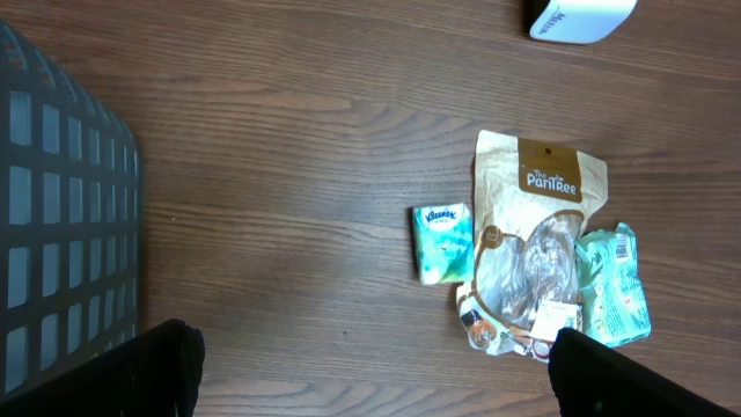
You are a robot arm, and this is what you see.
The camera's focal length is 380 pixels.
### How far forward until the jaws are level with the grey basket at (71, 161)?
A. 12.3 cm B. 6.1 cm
A

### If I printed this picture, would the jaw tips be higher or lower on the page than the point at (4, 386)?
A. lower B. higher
B

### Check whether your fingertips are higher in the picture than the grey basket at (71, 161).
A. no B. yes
A

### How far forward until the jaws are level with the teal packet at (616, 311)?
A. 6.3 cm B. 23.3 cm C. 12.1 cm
B

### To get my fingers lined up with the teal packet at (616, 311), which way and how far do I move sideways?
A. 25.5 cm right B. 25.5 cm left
A

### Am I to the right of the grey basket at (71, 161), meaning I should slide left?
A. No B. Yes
B

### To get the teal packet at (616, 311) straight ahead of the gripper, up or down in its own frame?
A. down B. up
A

